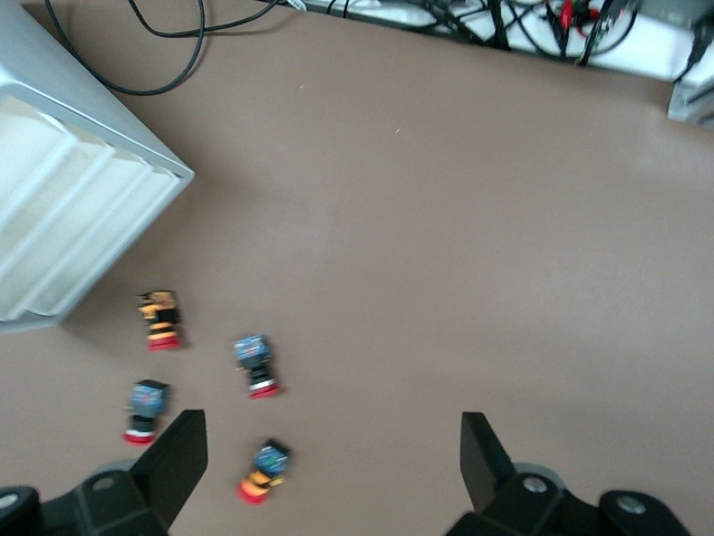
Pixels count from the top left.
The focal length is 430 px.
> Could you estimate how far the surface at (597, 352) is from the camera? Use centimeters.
54.7 centimeters
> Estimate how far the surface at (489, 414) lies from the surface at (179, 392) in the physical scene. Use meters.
0.411 meters
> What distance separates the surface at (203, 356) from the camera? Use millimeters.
578 millimeters
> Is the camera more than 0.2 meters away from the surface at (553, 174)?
yes
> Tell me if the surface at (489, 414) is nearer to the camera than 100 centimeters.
yes
